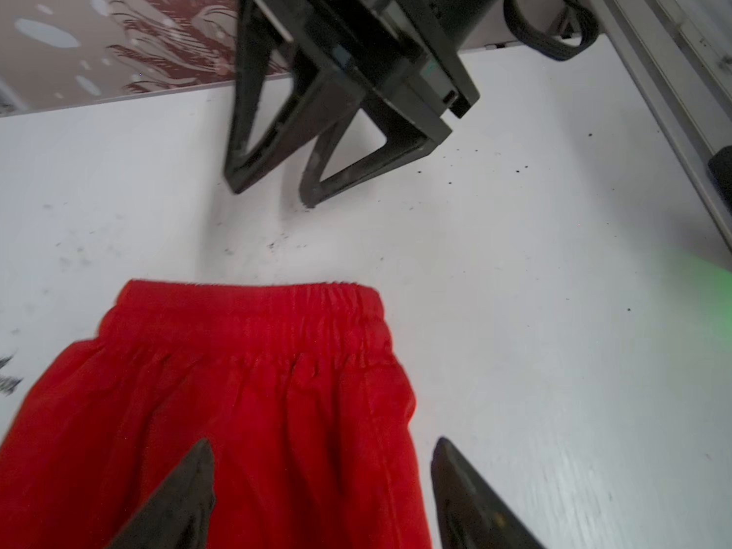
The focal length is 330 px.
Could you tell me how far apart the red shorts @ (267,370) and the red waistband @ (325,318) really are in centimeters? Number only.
4.1

